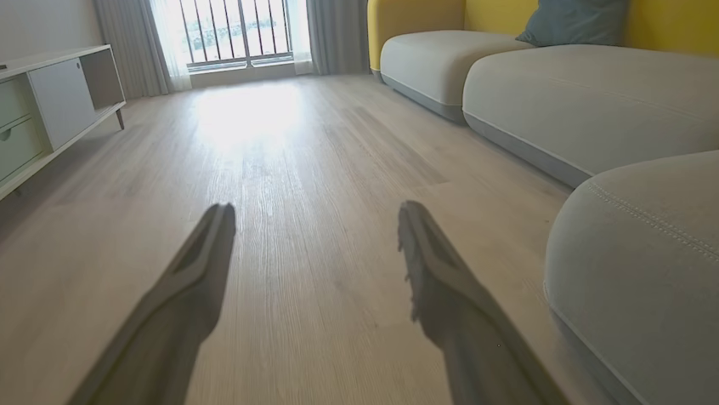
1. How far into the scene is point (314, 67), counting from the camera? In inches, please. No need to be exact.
About 138 in.
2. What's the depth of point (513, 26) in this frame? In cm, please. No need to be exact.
Depth: 223 cm.
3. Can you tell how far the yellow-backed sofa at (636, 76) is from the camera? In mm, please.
I'd say 1131 mm.
